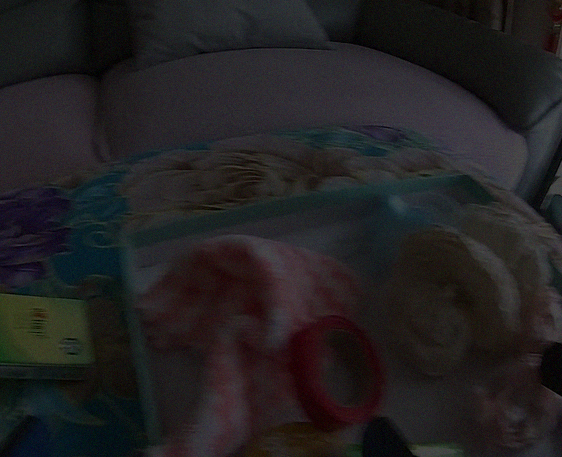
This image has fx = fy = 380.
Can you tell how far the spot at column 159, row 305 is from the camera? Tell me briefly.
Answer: That's 19.2 cm.
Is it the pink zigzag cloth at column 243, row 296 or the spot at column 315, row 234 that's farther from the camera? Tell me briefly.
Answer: My answer is the spot at column 315, row 234.
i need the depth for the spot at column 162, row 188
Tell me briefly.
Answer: The spot at column 162, row 188 sits about 31.7 cm away.
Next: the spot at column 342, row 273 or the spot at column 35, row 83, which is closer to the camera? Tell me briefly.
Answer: The spot at column 342, row 273, by the look of it.
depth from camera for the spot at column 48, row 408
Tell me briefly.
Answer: Maybe 15.8 cm.
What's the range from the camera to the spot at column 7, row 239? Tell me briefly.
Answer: Looks like 25.8 cm.
